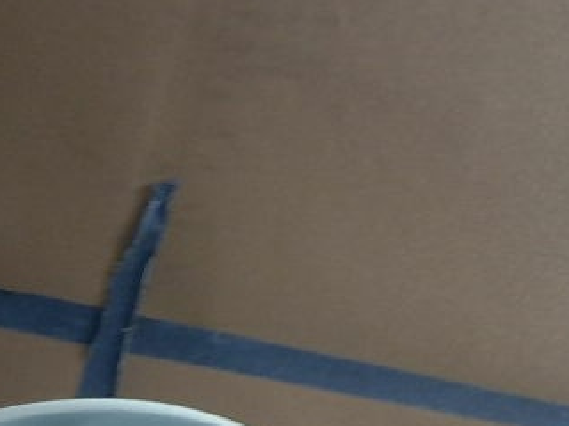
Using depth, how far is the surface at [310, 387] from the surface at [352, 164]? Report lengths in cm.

Approximately 6.2 cm.

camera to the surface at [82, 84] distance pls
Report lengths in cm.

Estimated at 20.9 cm.

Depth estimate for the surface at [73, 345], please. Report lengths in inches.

Somewhere near 8.3 in.

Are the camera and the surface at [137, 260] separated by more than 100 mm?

yep

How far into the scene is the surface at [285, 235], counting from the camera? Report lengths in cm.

The depth is 22.3 cm.

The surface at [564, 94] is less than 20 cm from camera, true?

nope

